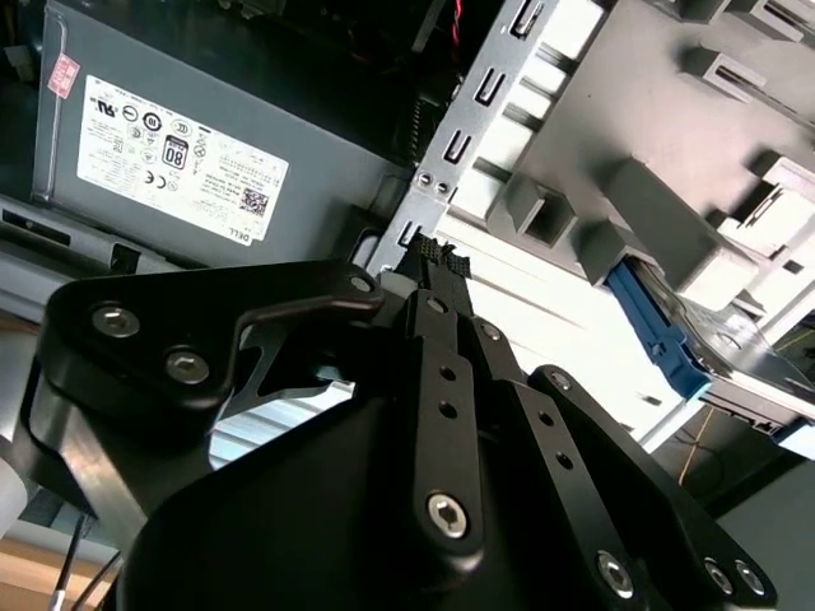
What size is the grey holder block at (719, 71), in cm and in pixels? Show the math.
Physical span ≈ 4.2 cm
Endpoints: (689, 53), (750, 89)
Apparent span = √((750 - 689)² + (89 - 53)²) = 71 px
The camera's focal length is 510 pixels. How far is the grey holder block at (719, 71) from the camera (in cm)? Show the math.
Distance from the camera = focal length × physical span / apparent span = 510 × 4.2 / 71 = 30.2 cm
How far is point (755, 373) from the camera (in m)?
0.26
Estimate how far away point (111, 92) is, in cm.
18.4
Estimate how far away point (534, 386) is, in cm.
12.0
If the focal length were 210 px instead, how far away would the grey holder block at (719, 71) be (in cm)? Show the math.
Distance from the camera = focal length × physical span / apparent span = 210 × 4.2 / 71 = 12.4 cm
